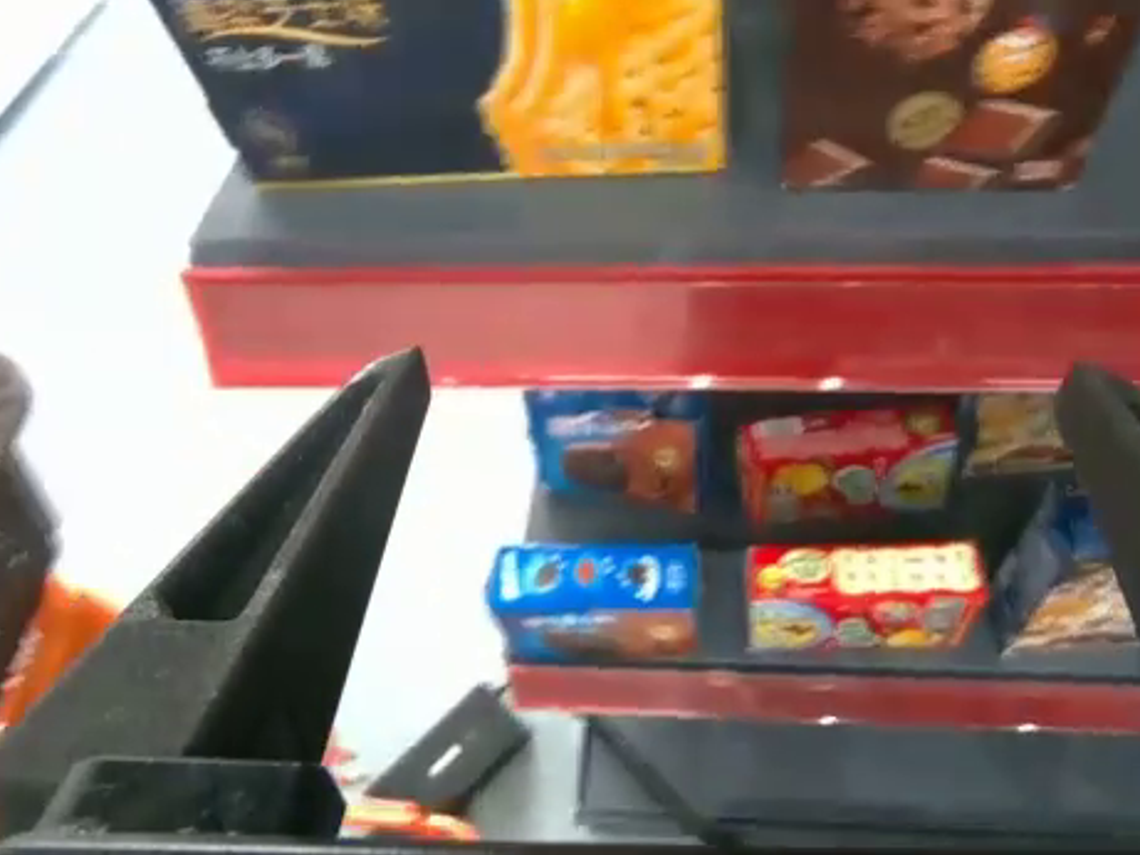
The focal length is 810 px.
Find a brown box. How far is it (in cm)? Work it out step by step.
Pixel: (963, 77)
Endpoints: (782, 82), (1116, 82)
Size in the image = 1116 − 782 = 334 px
True size ≈ 9.0 cm
Depth = focal length × true size ÷ size in the image = 810 × 9.0 ÷ 334 = 21.8 cm
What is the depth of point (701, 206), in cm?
25.6
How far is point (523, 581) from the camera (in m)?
0.556
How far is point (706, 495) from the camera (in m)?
0.667
